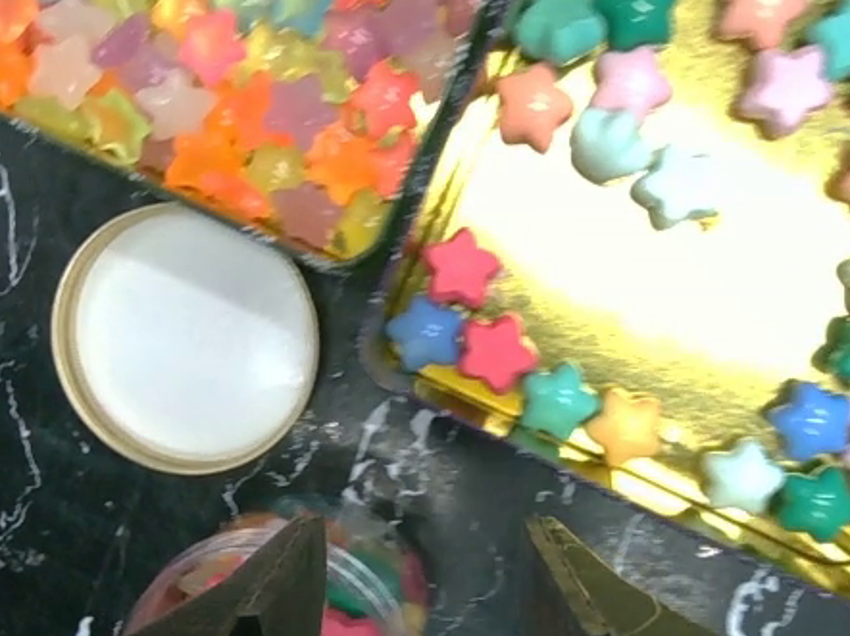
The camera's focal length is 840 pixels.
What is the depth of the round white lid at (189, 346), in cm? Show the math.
Actual span ≈ 8.6 cm
Edges: (64, 284), (304, 404)
Span in the image = √((304 − 64)² + (404 − 284)²) = 268 px
Depth = focal length × actual span / span in the image = 840 × 8.6 / 268 = 27.0 cm
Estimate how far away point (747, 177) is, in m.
0.246
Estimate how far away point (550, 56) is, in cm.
22.8
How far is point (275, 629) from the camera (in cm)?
10.8
